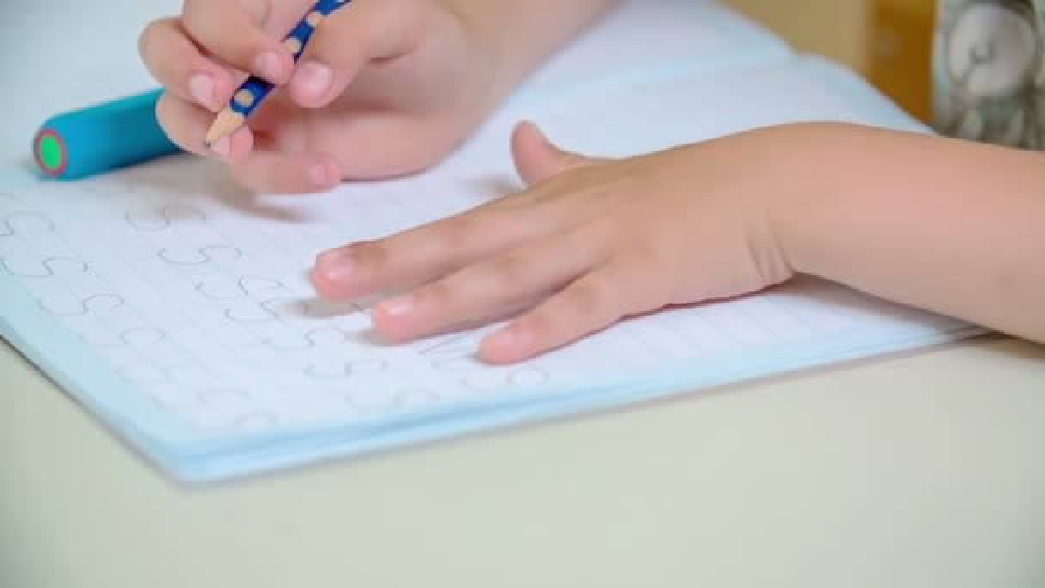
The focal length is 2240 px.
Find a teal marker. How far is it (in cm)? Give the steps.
Position in the image: (102, 138)
Edges: (33, 153), (158, 124)
Apparent size = √((158 − 33)² + (153 − 124)²) = 128 px
Physical size ≈ 3.8 cm
Depth = focal length × physical size ÷ apparent size = 2240 × 3.8 ÷ 128 = 66.5 cm
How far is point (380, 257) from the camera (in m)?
0.577
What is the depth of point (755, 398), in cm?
54.5
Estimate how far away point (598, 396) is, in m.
0.539
